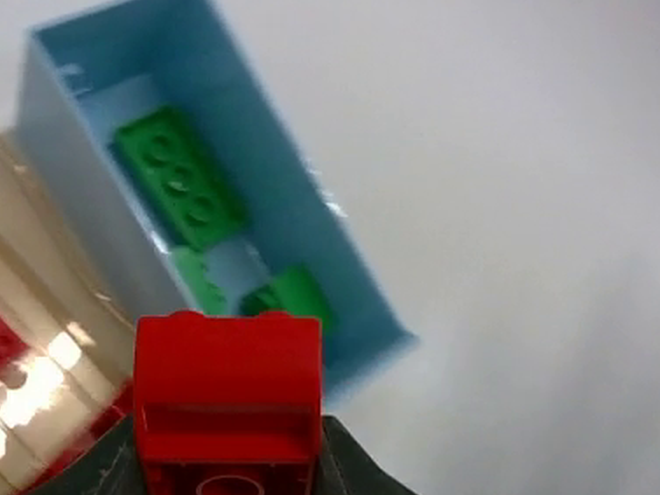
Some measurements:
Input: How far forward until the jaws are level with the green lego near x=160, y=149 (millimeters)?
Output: 177 mm
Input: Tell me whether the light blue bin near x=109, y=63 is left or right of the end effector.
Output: left
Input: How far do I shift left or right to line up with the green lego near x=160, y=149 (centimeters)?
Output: left by 3.8 cm
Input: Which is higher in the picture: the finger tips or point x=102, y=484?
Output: the finger tips
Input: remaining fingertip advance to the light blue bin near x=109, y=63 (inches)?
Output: 7.3 in
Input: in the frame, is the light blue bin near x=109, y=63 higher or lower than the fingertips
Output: higher
